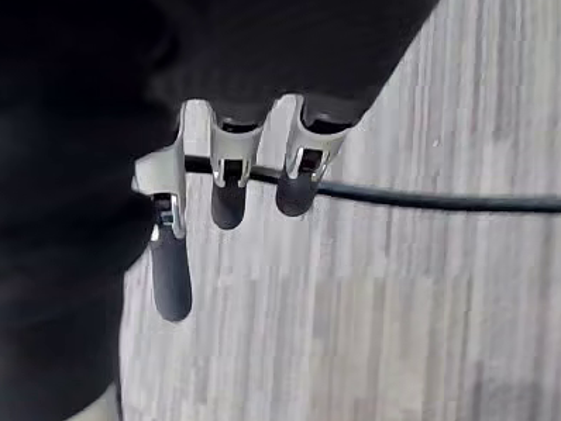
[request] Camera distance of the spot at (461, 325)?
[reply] Approximately 67.6 cm
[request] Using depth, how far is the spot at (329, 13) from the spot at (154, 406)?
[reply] Approximately 157.8 cm
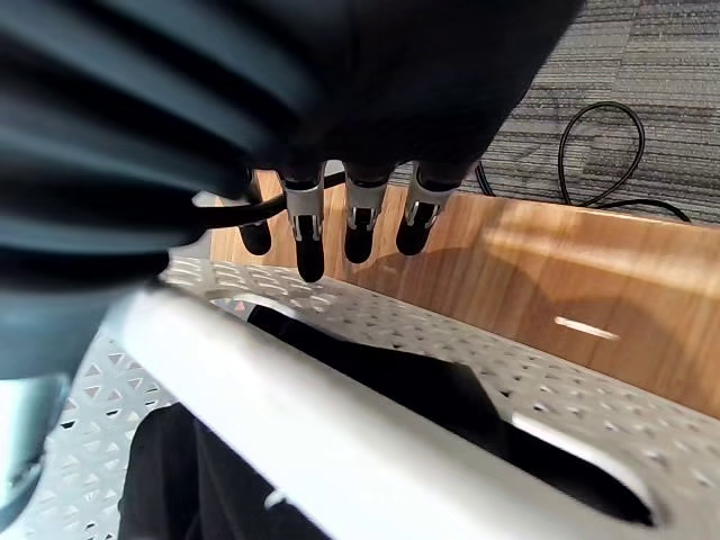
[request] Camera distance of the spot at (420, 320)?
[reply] Approximately 18.6 cm
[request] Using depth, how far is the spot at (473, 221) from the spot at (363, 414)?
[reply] Approximately 20.3 cm
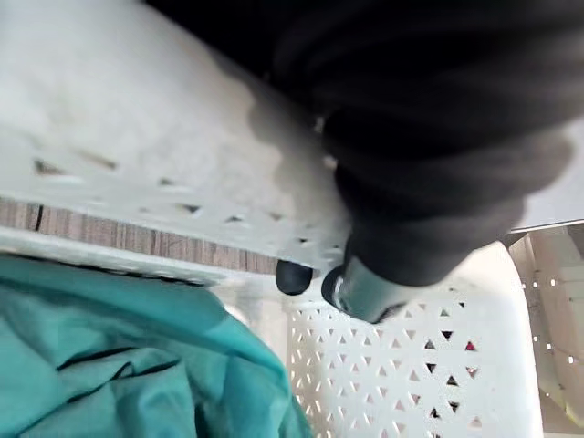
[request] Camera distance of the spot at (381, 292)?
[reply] Approximately 6.8 cm
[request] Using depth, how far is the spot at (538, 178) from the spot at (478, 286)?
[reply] Approximately 10.4 cm
